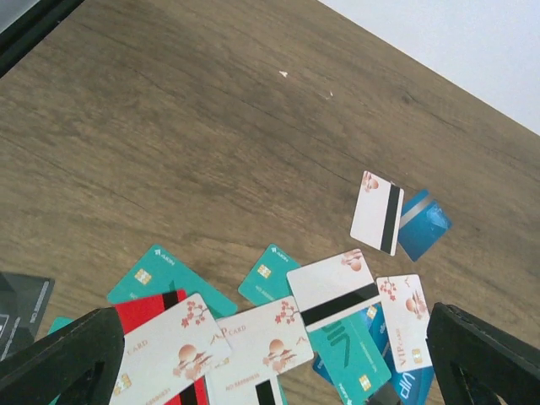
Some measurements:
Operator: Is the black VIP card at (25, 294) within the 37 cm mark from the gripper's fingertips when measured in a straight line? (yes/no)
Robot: yes
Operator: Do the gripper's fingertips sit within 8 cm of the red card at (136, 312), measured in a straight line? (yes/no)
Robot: no
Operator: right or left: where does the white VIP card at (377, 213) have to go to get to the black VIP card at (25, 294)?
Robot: left
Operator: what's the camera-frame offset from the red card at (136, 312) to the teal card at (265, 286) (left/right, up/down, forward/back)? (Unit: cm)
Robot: right: 9.4 / up: 1.0 / forward: 4.2
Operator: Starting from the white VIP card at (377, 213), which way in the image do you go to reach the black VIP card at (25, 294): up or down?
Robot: down
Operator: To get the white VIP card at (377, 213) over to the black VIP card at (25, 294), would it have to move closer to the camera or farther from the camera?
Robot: closer
